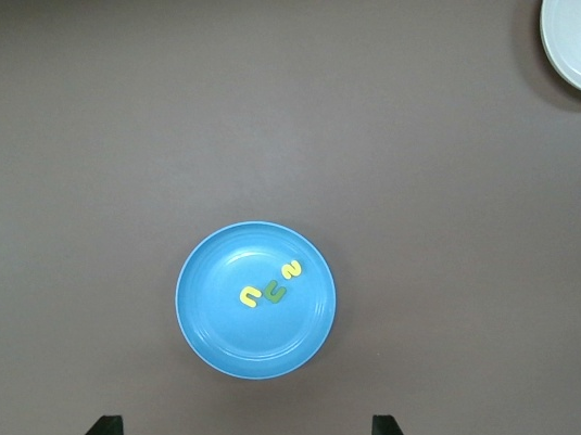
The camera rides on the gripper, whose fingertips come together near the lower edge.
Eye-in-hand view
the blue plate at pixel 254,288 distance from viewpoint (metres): 0.535
